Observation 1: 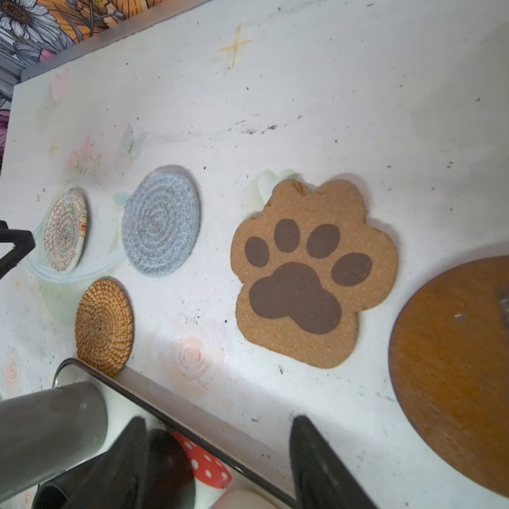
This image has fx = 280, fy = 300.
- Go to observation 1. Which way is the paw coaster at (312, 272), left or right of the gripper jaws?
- I'm going with right.
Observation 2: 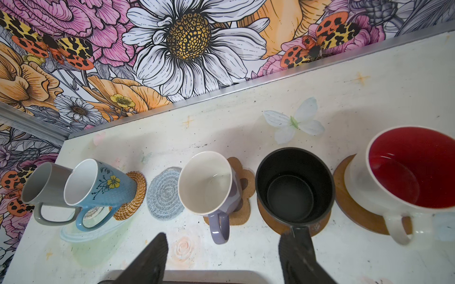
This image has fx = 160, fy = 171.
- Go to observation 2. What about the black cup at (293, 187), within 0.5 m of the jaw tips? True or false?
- true
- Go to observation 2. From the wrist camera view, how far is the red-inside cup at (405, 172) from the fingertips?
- It's 0.28 m.
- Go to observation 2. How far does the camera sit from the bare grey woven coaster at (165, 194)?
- Around 0.35 m.
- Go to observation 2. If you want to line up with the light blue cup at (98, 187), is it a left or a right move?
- I'm going with left.
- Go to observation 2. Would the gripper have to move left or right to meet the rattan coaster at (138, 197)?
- I'm going with left.
